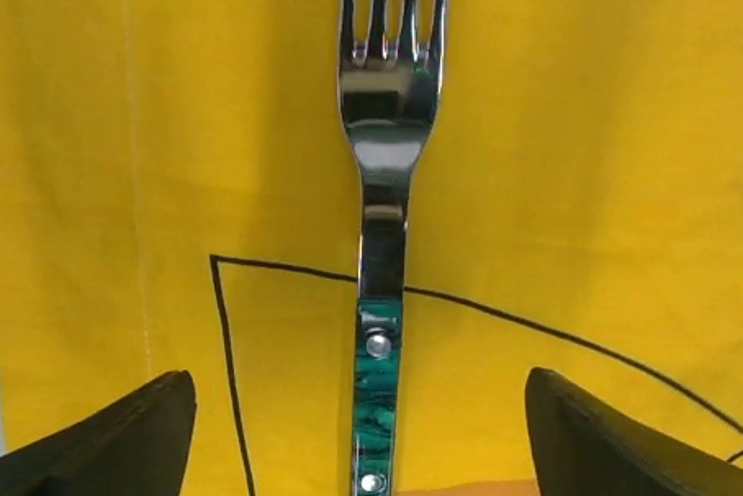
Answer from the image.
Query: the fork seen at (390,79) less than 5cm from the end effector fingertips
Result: no
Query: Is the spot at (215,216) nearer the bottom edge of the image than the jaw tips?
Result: no
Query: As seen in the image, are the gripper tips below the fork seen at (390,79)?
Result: yes
